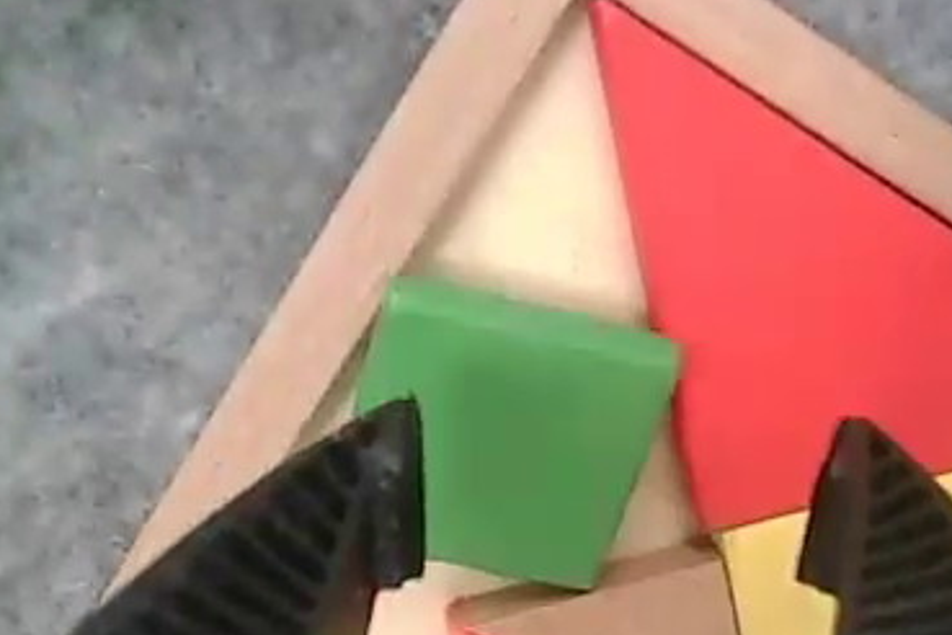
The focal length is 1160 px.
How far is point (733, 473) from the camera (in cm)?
14.7
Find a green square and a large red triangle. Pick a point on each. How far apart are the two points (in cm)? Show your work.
Green square: pixel (522, 422), depth ≈ 14.0 cm
Large red triangle: pixel (844, 280), depth ≈ 14.4 cm
Gap across the image ≈ 4.3 cm
Depth gap = 14.4 − 14.0 = 0.4 cm
Total distance = √(gap across the image² + depth gap²) = √(4.3² + 0.4²) = 4.3 cm
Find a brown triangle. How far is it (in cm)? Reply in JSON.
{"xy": [648, 631], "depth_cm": 15.0}
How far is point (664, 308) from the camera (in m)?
0.14
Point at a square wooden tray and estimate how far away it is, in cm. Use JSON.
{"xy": [429, 114], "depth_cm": 13.8}
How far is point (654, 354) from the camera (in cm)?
14.0
